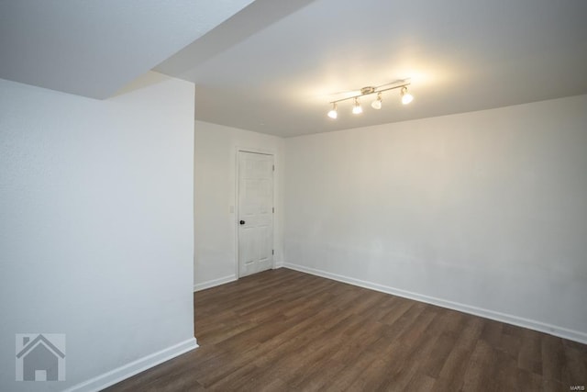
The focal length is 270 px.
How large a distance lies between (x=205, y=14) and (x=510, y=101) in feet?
10.8

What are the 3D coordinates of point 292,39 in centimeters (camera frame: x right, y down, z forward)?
(-1, -101, 174)

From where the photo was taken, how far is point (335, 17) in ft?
4.99

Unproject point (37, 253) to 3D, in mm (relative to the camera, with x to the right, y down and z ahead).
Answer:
(-1692, 381, 1782)

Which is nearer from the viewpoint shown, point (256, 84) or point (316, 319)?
point (256, 84)

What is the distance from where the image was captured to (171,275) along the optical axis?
7.89 feet

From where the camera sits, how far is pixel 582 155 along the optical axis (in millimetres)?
2744

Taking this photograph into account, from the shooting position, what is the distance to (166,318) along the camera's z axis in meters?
2.38

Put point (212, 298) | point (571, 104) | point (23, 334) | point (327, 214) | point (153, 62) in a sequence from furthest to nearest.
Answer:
point (327, 214) > point (212, 298) > point (571, 104) > point (23, 334) > point (153, 62)

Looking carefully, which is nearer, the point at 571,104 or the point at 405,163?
the point at 571,104

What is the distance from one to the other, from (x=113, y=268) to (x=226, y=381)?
1.24 metres

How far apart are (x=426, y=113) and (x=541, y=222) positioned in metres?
1.75

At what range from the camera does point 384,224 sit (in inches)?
160

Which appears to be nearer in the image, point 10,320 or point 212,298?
point 10,320

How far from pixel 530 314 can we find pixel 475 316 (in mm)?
528

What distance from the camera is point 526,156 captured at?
3016mm

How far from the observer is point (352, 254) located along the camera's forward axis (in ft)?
14.5

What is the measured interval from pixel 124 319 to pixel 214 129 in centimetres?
282

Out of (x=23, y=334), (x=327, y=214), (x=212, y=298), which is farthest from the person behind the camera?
(x=327, y=214)

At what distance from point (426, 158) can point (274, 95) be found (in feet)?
7.38

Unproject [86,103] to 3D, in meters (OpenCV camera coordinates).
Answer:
(-1.50, -0.67, 1.95)

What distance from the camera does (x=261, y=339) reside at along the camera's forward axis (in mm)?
2740

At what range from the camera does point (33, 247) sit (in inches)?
69.6
